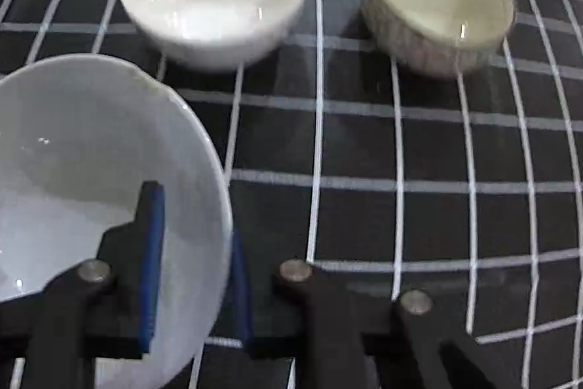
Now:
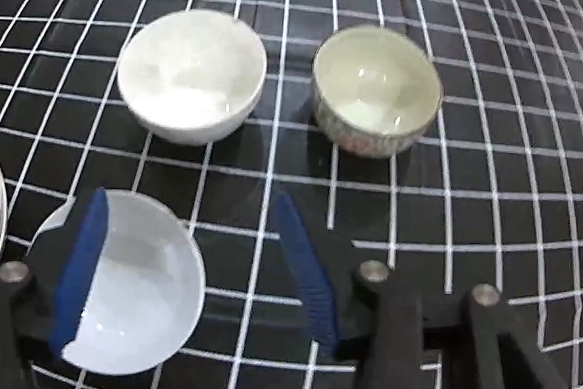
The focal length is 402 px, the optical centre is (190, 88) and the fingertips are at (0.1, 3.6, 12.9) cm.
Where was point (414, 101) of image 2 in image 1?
[480, 10]
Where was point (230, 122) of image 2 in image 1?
[267, 38]
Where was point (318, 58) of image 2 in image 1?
out of view
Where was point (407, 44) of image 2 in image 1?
out of view
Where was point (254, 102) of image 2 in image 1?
[295, 12]
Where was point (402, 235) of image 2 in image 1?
[481, 173]
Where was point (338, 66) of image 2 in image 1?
out of view
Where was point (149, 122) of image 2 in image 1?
[163, 40]
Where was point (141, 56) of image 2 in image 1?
out of view
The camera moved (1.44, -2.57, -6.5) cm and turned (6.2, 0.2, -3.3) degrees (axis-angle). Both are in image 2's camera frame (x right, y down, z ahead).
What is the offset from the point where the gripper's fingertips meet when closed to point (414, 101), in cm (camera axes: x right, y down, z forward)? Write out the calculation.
Same point in image 1: (480, 10)
Lens distortion: too large to triangulate
Depth ≈ 27.7 cm
Right of the camera ≈ 17.4 cm
Down from the camera ≈ 1.0 cm
Offset = (right, down, depth) − fingertips = (17.4, 1.0, 27.7) − (0.1, 3.6, 12.9) = (17.3, -2.6, 14.8) cm
Between the fingers? no
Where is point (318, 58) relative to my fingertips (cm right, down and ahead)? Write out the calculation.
Same point in image 1: out of view, so can't triangulate
Depth ≈ 27.6 cm
Right of the camera ≈ 9.1 cm
Down from the camera ≈ -2.2 cm
Offset = (right, down, depth) − fingertips = (9.1, -2.2, 27.6) − (0.1, 3.6, 12.9) = (9.0, -5.8, 14.7) cm
Between the fingers? no
